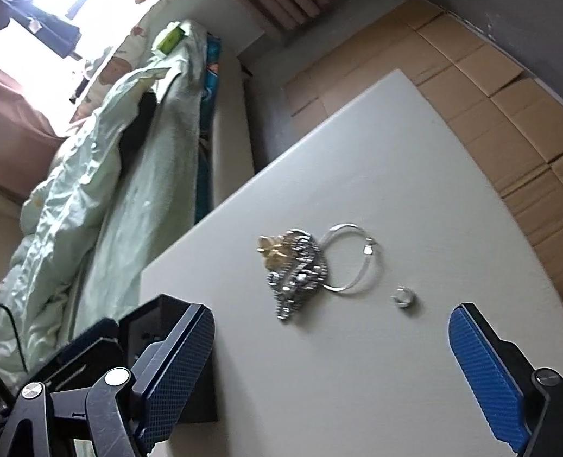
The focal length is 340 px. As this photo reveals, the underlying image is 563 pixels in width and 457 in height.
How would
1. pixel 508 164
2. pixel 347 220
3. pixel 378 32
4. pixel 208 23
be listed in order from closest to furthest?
pixel 347 220 < pixel 508 164 < pixel 378 32 < pixel 208 23

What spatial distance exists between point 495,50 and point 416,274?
0.83 m

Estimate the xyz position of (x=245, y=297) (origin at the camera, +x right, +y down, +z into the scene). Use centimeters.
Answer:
(-3.2, 6.0, 29.0)

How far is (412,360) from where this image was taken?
170 mm

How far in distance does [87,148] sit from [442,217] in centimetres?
128.8

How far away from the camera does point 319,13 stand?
1379 millimetres

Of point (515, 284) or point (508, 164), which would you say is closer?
point (515, 284)

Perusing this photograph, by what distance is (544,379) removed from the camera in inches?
2.29

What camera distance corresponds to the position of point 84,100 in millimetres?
1567

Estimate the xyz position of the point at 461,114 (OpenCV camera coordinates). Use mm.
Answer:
(418, -271, 671)

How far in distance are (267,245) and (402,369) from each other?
15.5 centimetres

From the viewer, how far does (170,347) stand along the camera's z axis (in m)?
0.09

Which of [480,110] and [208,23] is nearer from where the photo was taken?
[480,110]

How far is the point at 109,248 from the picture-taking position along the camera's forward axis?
62.6cm

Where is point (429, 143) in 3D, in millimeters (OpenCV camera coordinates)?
(103, -60, 214)

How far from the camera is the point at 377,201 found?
0.23 meters

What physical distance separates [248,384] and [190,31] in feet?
4.36

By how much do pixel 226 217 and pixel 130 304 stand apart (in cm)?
23.7

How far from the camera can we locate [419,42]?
860mm

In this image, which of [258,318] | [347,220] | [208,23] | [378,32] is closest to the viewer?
[347,220]

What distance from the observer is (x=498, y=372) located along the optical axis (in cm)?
6.7

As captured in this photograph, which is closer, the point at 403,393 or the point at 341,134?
the point at 403,393

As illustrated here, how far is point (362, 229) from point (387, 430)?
136 mm
